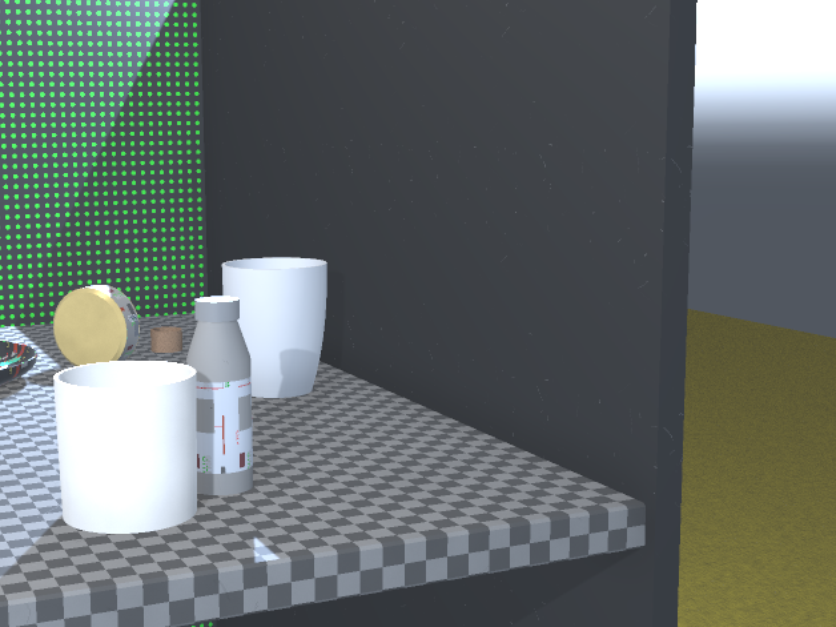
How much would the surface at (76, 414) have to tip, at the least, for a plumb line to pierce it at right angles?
89°

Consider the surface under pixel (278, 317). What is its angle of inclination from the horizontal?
86°

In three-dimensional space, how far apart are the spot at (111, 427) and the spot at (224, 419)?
10.1cm

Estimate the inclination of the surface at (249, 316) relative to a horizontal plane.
86°

